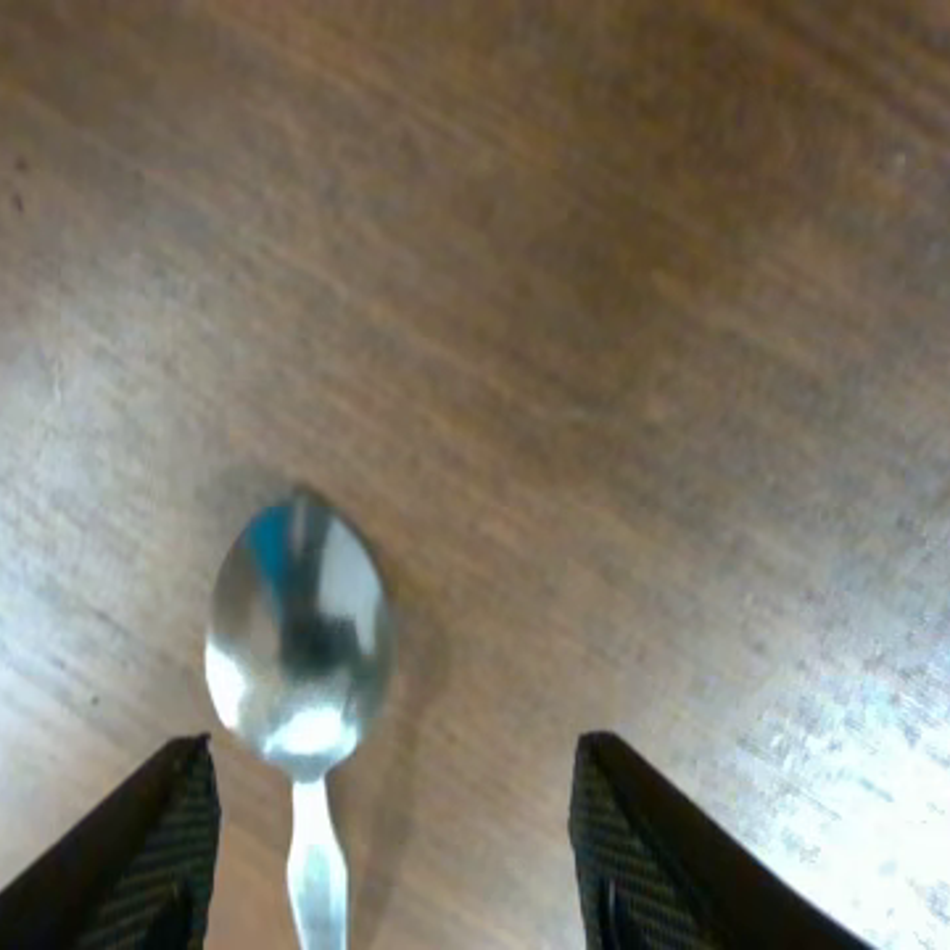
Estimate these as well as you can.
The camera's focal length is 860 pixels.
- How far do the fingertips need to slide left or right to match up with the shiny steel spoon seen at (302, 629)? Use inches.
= left 0.5
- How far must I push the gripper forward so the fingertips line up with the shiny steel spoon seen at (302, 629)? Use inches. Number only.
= 1.3
